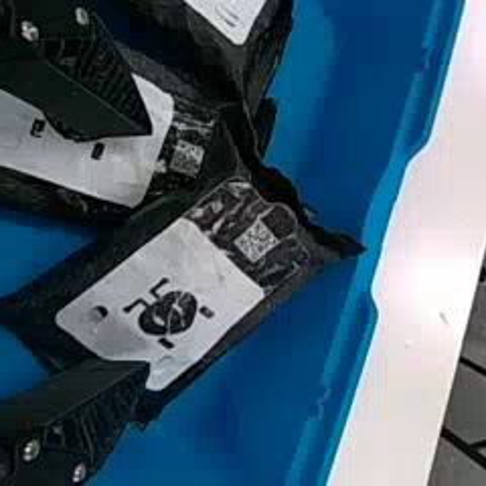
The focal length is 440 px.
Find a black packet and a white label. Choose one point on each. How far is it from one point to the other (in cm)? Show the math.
Black packet: at (165, 292), depth ≈ 17.1 cm
White label: at (152, 316), depth ≈ 17.2 cm
Gap in the image plane ≈ 1.1 cm
Depth gap = 17.2 - 17.1 = 0.1 cm
Total distance = sqrt(gap in the image plane^2 + depth gap^2) = sqrt(1.1^2 + 0.1^2) = 1.1 cm
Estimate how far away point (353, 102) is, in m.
0.256
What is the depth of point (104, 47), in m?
0.138
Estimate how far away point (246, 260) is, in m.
0.177
